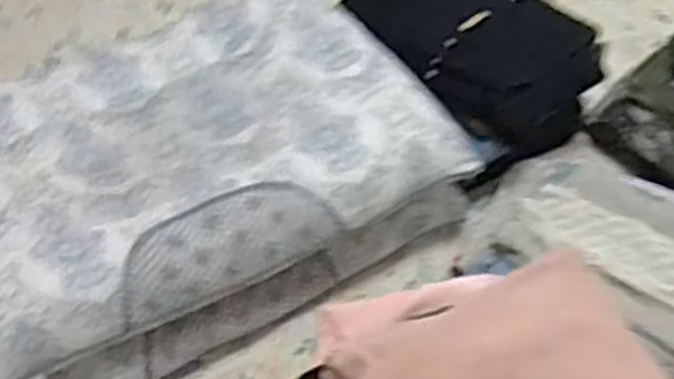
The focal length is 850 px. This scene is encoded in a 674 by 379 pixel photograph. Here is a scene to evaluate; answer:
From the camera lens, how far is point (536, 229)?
972mm

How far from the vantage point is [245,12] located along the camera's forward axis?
1089 millimetres

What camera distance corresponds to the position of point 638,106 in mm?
1205

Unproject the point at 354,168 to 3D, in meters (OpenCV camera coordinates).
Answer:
(0.020, -0.021, 0.957)

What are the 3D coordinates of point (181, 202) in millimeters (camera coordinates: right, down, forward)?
(-169, 15, 923)

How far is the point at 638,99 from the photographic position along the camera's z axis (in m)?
1.209

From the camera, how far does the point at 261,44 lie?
1.067m

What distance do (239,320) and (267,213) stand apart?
134 mm

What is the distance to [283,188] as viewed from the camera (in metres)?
0.937

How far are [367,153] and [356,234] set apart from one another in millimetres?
102

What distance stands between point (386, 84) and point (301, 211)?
19.4cm

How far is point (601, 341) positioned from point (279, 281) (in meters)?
0.415

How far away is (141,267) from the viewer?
86.0 centimetres

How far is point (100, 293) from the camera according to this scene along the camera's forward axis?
82.9 centimetres

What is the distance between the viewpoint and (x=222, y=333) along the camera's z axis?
946 millimetres

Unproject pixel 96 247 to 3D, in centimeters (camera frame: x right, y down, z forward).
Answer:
(-24.6, 6.0, 86.0)
